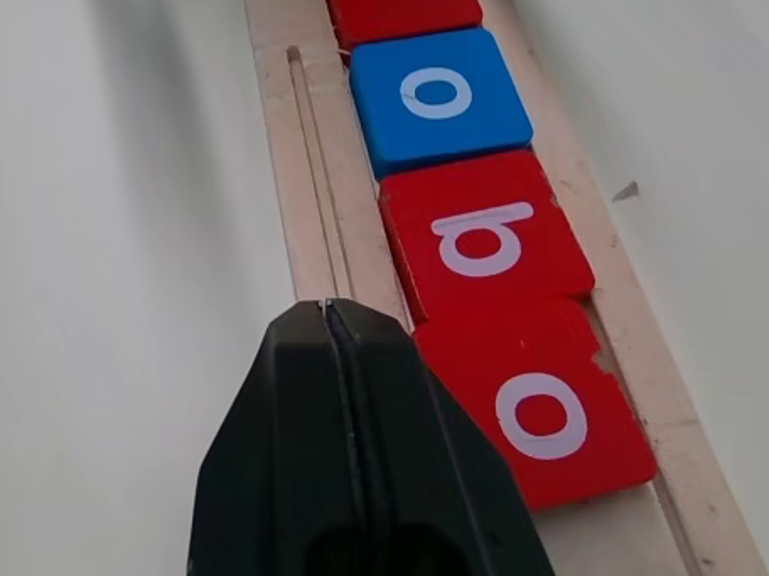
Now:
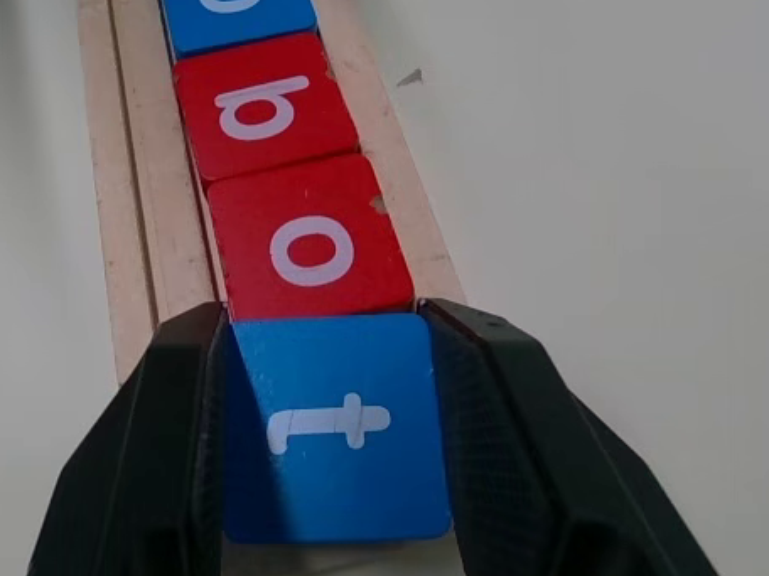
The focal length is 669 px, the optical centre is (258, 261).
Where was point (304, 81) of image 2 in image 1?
[528, 209]
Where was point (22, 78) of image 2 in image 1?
[208, 174]
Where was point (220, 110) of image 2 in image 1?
[438, 238]
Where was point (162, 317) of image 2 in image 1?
hidden
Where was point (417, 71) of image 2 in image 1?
[633, 184]
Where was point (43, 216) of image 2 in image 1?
[243, 332]
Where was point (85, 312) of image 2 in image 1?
hidden
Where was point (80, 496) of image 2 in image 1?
on the gripper
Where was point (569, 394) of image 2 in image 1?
on the gripper
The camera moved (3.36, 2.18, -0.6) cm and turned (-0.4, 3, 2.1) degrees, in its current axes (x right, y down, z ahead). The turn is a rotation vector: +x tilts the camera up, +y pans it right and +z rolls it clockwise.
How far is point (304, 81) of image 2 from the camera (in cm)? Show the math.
Match in image 1: (528, 209)
Lens distortion: small
Corrected for the turn = (528, 209) rotated by (0.4, -3, -2.1) degrees = (486, 196)
Disparity in x = 486 - 304 = 182 px
Pixels from centre = 486 - 258 = 228 px
Depth = (focal length · move right - pixels from centre · move ahead) / disparity = (669 · 3.36 - 228 · (-0.6)) / 182 = (2247.84 - (-136.8)) / 182 = 2384.64 / 182 = 13.1 cm
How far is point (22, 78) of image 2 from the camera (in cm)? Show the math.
Match in image 1: (208, 174)
Lens distortion: small
Corrected for the turn = (208, 174) rotated by (0.4, -3, -2.1) degrees = (169, 171)
Disparity in x = 169 - 22 = 147 px
Pixels from centre = 169 - 258 = -89 px
Depth = (focal length · move right - pixels from centre · move ahead) / disparity = (669 · 3.36 - (-89) · (-0.6)) / 147 = (2247.84 - 53.4) / 147 = 2194.44 / 147 = 14.9 cm
